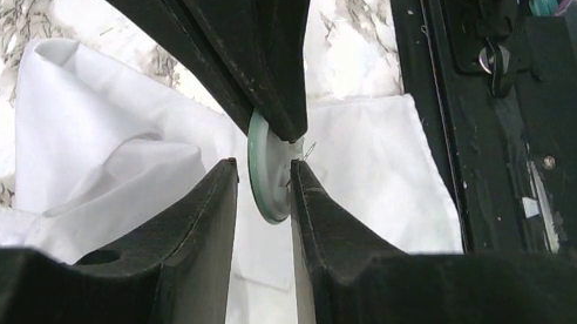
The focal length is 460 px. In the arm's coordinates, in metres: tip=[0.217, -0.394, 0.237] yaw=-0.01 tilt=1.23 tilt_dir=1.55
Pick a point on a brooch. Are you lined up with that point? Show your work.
Brooch: pixel (269, 179)
Spot straight below the gripper: (261, 171)
Error right in the picture ≈ 0.002 m
Error up in the picture ≈ -0.005 m
Picture right, in the arm's axes = (cos(yaw), sin(yaw)) = (cos(-0.01), sin(-0.01)) = (1.000, -0.010)
Picture up, in the arm's axes = (-sin(yaw), cos(yaw)) = (0.010, 1.000)
Move = error right × picture right + error up × picture up = 0.002 × (1.000, -0.010) + (-0.005) × (0.010, 1.000) = (0.002, -0.005) m
New position = tip + move = (0.217, -0.394) + (0.002, -0.005) = (0.219, -0.399) m
Length of the move = √(0.002² + (-0.005)²) = 0.005 m
Lined up (within 0.02 m)? 0.005 < 0.02, so yes
